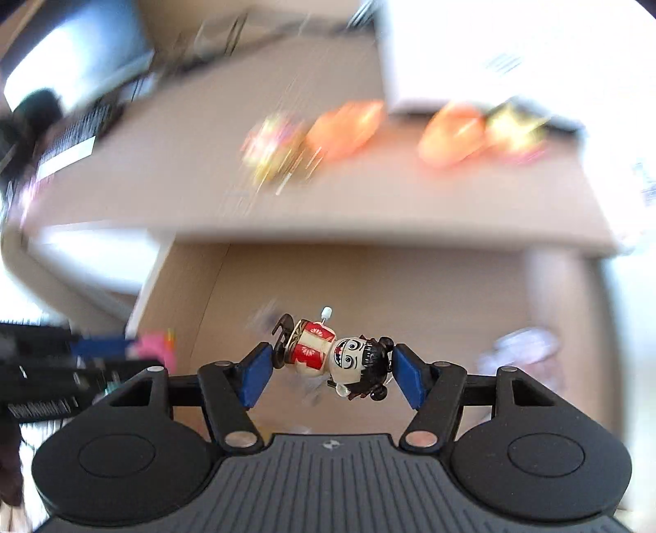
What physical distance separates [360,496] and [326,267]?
1.011ft

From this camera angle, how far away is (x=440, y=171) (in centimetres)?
22.7

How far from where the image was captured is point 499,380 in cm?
7.4

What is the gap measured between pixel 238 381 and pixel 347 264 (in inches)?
10.42

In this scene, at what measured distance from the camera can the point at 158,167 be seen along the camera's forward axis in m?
0.33

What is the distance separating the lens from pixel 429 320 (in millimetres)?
290

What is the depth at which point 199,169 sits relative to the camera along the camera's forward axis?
297 millimetres

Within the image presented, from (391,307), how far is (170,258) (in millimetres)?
238

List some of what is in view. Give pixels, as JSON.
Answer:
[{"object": "dark keyboard", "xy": [78, 131]}, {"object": "monitor", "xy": [82, 61]}]

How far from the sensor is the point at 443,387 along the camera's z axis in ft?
0.24

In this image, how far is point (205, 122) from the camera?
0.36m

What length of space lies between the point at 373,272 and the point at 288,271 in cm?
9.9

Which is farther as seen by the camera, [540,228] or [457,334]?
[457,334]

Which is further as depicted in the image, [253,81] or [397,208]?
[253,81]

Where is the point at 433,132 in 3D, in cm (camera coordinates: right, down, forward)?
(9.2, -12.2, 22.5)

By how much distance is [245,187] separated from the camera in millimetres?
262

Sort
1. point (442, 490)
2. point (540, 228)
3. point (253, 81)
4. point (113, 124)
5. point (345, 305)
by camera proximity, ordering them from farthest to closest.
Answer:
point (113, 124) > point (253, 81) > point (345, 305) > point (540, 228) > point (442, 490)

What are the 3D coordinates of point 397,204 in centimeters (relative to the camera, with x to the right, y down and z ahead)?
(5.4, -5.3, 21.7)
